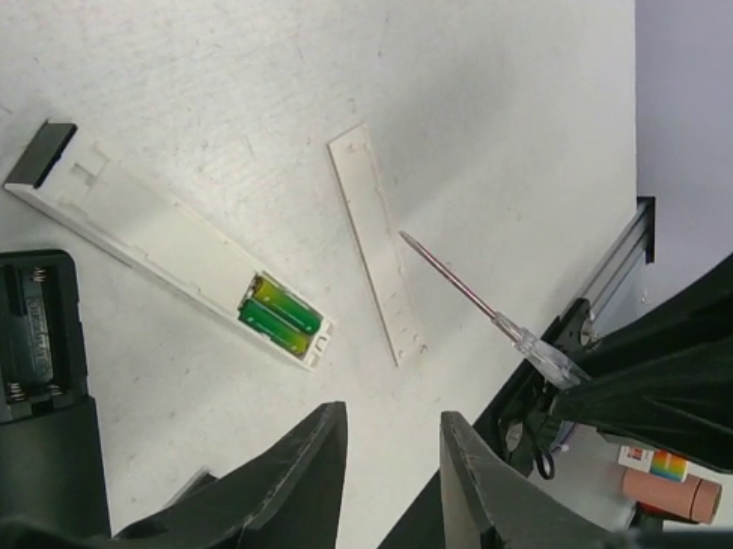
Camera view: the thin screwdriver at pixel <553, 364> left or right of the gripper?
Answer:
right
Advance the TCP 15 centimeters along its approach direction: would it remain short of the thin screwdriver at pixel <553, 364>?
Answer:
no
